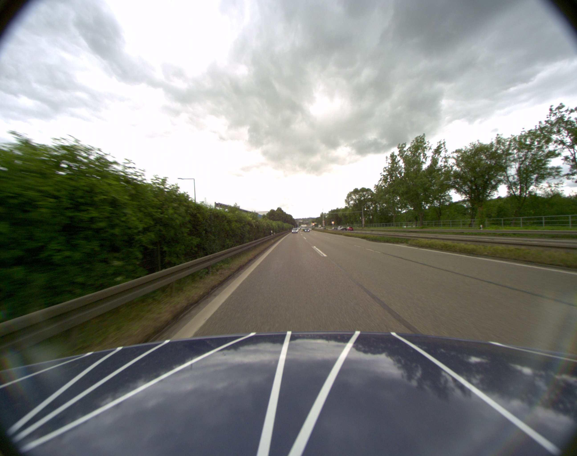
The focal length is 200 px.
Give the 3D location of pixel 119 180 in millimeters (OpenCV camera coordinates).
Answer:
(-3413, -996, 4055)

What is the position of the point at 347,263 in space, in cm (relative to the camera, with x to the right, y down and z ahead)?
(260, 152, 919)

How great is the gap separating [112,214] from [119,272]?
107 cm

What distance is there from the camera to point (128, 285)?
4.09 metres

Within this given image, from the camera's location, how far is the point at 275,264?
376 inches

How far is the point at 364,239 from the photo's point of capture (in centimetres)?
2528

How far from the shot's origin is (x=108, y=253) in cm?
361

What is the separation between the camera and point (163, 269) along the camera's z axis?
210 inches

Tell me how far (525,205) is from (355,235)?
1005 inches

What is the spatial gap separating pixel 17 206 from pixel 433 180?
4184 cm

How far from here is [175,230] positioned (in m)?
5.08

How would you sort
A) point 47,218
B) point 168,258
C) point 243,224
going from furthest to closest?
point 243,224, point 168,258, point 47,218

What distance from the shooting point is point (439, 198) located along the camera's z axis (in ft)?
112

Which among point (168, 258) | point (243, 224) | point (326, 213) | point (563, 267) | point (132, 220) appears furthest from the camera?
point (326, 213)

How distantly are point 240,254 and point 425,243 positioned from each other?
12.3 meters

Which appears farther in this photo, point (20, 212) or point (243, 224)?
point (243, 224)

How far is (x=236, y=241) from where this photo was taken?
39.3 ft

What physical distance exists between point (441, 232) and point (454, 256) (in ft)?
79.1

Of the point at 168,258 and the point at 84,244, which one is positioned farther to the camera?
the point at 168,258

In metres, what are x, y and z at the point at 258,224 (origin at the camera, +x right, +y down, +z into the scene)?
(-2.78, -0.48, 17.85)

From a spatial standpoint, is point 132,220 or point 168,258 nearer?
point 132,220

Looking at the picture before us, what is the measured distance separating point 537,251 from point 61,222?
13.7 m

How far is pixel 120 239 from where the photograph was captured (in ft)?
11.5
